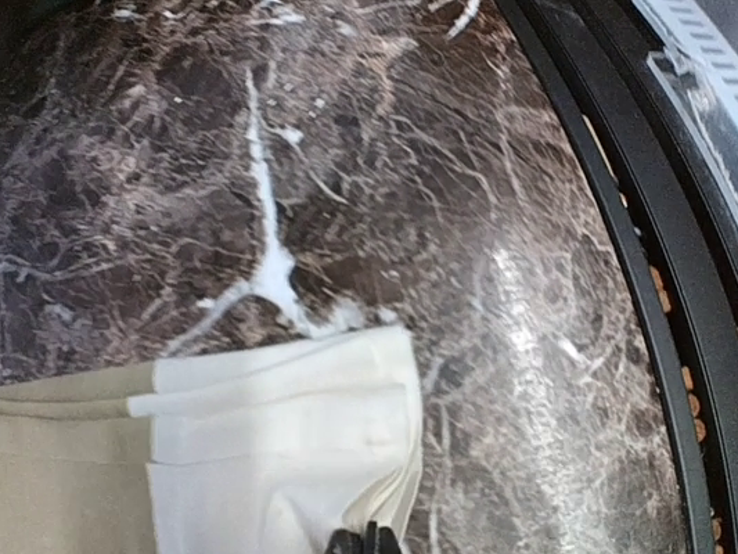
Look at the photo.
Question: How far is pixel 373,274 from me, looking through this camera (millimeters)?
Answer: 146

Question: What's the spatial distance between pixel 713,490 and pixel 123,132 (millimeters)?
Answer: 260

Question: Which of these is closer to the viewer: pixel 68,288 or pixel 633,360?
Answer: pixel 633,360

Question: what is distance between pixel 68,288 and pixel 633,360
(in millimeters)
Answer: 196

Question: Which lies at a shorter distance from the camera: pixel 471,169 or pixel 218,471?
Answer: pixel 218,471

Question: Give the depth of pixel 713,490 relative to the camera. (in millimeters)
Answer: 111

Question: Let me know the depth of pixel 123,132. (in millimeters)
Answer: 181

